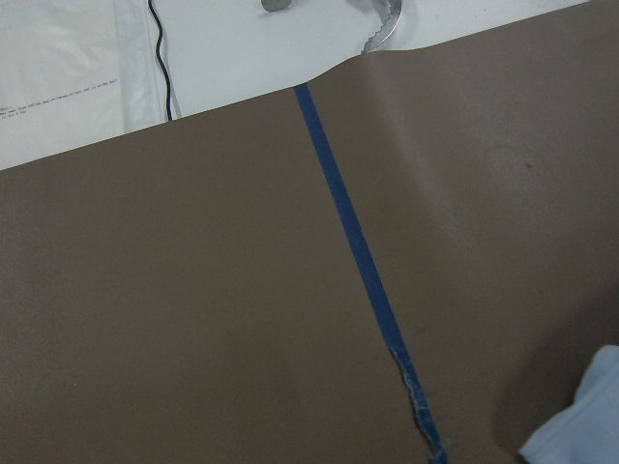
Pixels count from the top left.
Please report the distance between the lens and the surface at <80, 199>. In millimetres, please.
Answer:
I'd say 307 millimetres.
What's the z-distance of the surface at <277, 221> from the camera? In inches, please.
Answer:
11 inches.
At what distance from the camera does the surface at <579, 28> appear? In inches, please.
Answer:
It's 13 inches away.
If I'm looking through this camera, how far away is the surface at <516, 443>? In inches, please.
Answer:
Roughly 9 inches.
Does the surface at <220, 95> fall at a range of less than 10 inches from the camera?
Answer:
No
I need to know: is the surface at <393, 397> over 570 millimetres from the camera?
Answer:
No
